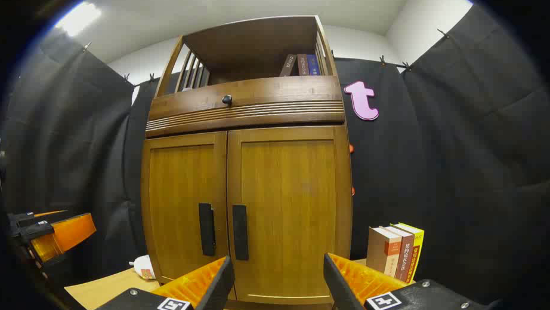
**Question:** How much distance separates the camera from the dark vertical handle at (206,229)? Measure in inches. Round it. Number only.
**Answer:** 14

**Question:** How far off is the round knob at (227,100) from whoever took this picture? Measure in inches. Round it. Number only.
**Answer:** 17

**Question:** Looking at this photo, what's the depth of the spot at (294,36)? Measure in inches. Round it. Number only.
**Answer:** 26

